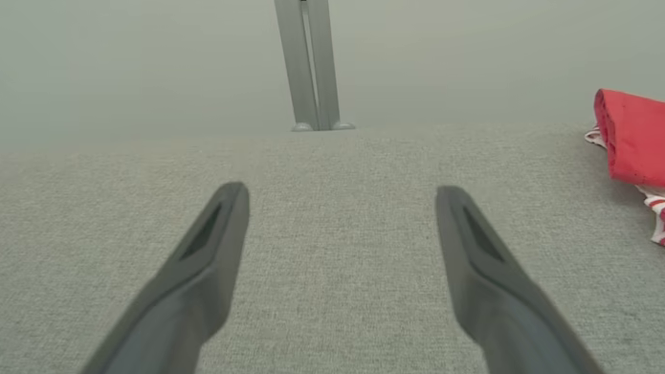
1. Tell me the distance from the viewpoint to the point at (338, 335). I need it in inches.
9.6 inches
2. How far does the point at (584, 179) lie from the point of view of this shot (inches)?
13.3 inches
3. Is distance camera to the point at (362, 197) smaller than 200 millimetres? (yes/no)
no
